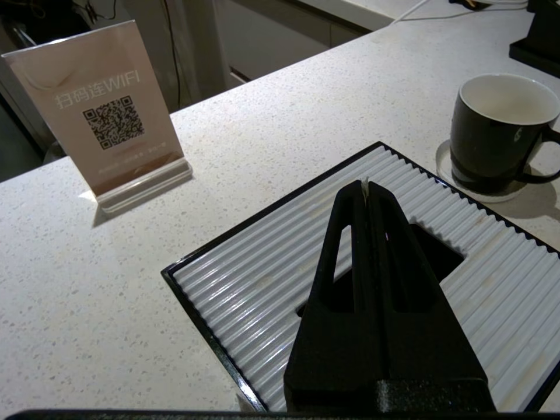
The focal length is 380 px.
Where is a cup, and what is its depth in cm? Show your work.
Pixel: (508, 107)
Edge pixels: (506, 74), (515, 180)
Size in pixels = √((515 - 506)² + (180 - 74)²) = 106 px
Actual size ≈ 10.7 cm
Depth = focal length × actual size / size in pixels = 380 × 10.7 / 106 = 38.4 cm
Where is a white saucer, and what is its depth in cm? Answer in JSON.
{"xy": [516, 187], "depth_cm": 40.3}
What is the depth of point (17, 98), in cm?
136.8
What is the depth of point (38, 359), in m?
0.28
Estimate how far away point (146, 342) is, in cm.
29.0
